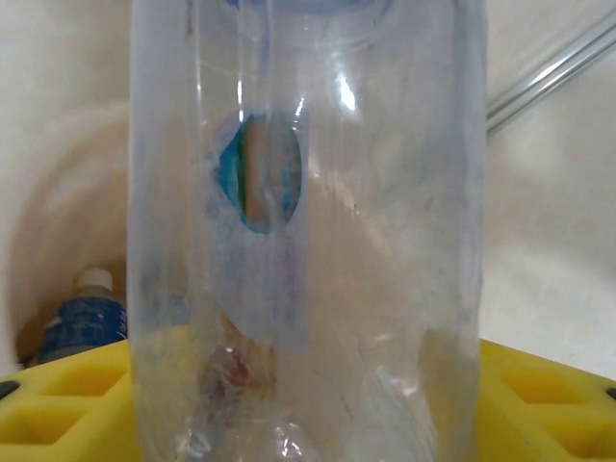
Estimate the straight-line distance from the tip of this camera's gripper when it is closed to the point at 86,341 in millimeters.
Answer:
272

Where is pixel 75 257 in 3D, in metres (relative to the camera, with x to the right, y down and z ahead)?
(-0.187, 0.023, 0.303)

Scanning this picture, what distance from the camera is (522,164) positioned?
0.581 metres

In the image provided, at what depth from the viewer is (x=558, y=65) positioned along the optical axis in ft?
1.737

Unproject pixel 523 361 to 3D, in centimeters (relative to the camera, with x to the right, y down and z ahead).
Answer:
(4.2, 2.6, 7.3)

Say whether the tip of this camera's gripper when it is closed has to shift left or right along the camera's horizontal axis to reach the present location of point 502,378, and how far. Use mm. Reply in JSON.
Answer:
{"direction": "right", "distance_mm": 35}

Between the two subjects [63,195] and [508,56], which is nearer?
[63,195]

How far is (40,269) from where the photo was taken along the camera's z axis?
10.05 inches

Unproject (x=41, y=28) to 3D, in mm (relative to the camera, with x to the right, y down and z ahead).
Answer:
(-197, -149, 277)

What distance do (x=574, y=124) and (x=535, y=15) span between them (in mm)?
179

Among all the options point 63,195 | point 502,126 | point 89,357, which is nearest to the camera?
point 89,357

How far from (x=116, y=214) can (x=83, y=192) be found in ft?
0.238

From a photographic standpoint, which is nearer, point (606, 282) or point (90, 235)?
point (90, 235)

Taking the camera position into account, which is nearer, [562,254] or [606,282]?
[606,282]

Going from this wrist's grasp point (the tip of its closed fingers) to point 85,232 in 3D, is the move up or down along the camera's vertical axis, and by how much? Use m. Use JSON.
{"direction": "up", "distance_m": 0.027}

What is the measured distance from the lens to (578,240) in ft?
1.725

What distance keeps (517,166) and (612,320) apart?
0.251 metres

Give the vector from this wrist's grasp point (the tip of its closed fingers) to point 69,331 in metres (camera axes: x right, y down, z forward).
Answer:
(-0.190, 0.052, 0.202)

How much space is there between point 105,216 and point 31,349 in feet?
0.403

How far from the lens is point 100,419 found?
56 millimetres

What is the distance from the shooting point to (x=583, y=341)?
1.702 feet

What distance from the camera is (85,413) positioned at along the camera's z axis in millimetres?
58

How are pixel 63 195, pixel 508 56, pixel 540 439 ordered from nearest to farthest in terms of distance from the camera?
pixel 540 439, pixel 63 195, pixel 508 56

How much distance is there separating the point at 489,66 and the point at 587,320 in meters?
0.373

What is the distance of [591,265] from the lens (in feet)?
1.687

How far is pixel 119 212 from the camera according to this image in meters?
0.293

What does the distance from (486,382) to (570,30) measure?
0.594m
